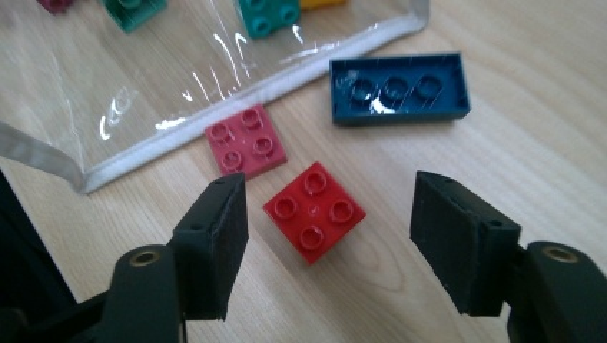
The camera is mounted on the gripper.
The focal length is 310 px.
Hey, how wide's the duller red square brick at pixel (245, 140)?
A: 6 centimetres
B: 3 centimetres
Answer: B: 3 centimetres
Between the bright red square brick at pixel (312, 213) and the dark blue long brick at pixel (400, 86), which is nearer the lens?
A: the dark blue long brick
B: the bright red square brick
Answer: B: the bright red square brick
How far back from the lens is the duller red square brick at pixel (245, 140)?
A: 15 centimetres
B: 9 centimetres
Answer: A: 15 centimetres
